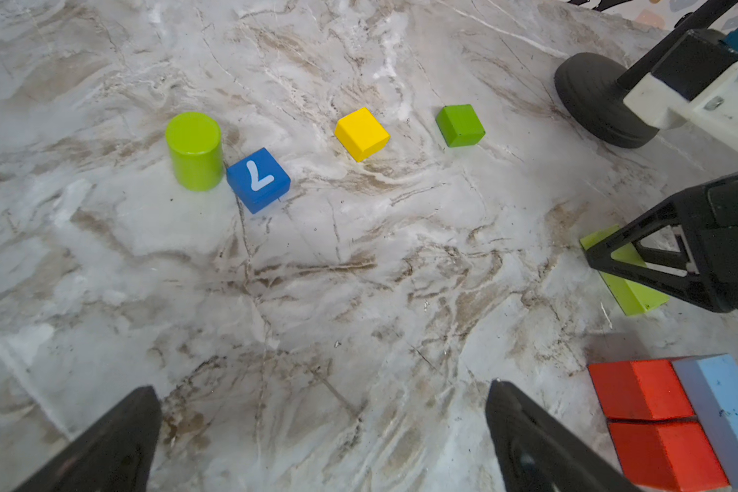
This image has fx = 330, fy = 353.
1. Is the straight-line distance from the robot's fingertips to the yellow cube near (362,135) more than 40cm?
No
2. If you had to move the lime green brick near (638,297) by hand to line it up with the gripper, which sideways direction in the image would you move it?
Left
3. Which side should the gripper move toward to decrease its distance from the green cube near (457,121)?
Right
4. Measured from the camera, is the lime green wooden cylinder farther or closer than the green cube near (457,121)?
Closer
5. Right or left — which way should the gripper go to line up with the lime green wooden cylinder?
Left
